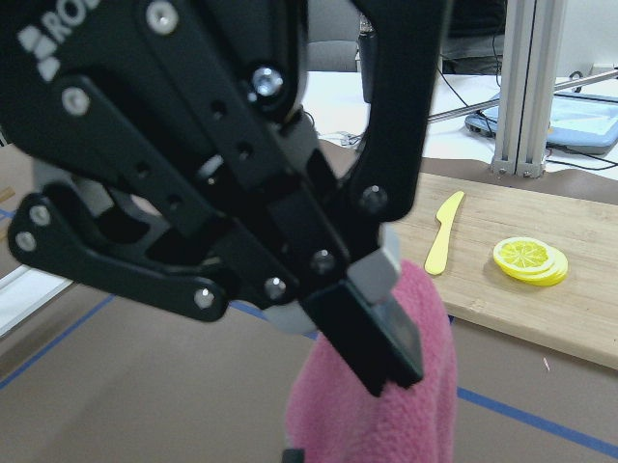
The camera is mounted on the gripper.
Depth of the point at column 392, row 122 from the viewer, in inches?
about 3.7 in
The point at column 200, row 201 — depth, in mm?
about 107 mm
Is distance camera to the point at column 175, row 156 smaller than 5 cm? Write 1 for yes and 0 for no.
0
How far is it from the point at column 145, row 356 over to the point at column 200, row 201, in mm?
about 439 mm
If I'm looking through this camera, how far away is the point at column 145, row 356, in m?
about 0.490 m
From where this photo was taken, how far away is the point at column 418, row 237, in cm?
about 55.0 cm
